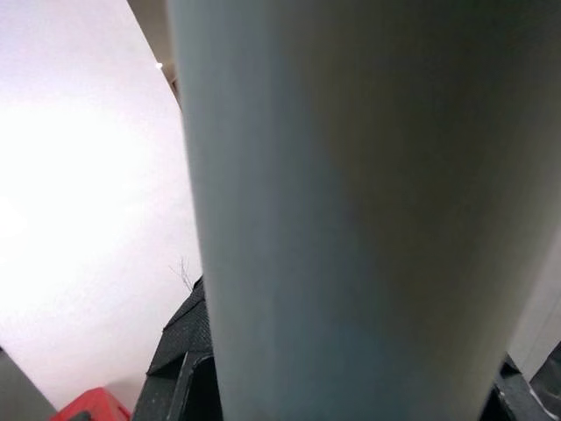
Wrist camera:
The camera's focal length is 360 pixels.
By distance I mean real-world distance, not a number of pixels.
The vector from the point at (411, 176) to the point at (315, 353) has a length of three centimetres.
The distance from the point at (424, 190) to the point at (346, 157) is one centimetre.
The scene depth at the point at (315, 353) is five centimetres.
